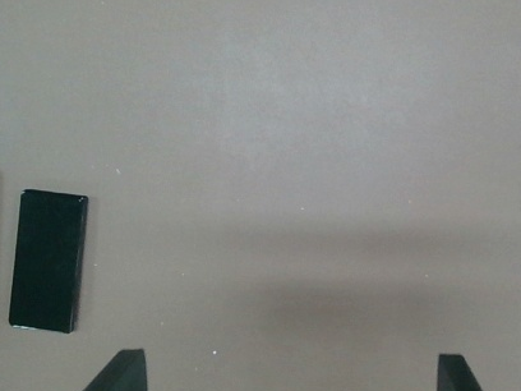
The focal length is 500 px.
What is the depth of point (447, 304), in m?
0.566
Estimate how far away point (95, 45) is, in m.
0.543
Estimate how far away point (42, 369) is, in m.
0.569
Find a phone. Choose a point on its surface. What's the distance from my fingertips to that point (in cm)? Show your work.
Where the fingertips would meet: pixel (297, 364), depth ≈ 16.4 cm
Phone: pixel (47, 260), depth ≈ 55.1 cm
Ahead = object depth - fingertip depth = 55.1 - 16.4 = 38.7 cm
Right of the fingertips ≈ -30.6 cm
Down from the fingertips ≈ 2.5 cm
Straight-line distance = √(ahead² + right² + down²) = √(38.7² + (-30.6)² + 2.5²) = 49.4 cm
